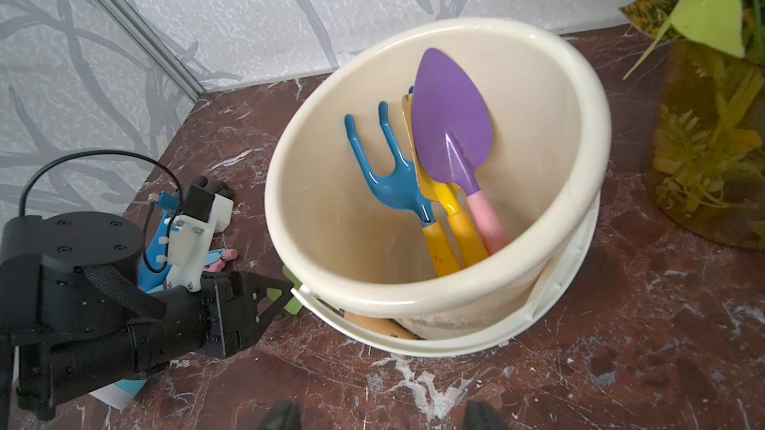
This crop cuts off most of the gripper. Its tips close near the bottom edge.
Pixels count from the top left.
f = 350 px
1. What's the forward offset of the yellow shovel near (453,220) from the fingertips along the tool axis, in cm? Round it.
about 21 cm
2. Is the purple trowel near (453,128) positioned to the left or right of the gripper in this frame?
right
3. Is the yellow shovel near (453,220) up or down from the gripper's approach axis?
down
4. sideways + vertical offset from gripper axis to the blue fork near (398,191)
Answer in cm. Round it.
right by 1 cm, down by 3 cm
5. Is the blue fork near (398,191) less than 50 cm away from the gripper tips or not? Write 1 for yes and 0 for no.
1
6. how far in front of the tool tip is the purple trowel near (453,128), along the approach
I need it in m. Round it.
about 0.23 m
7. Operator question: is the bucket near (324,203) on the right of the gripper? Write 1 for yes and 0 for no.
0
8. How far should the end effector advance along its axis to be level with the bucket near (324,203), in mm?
about 206 mm
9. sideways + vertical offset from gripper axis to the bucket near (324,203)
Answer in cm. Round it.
left by 5 cm, down by 4 cm
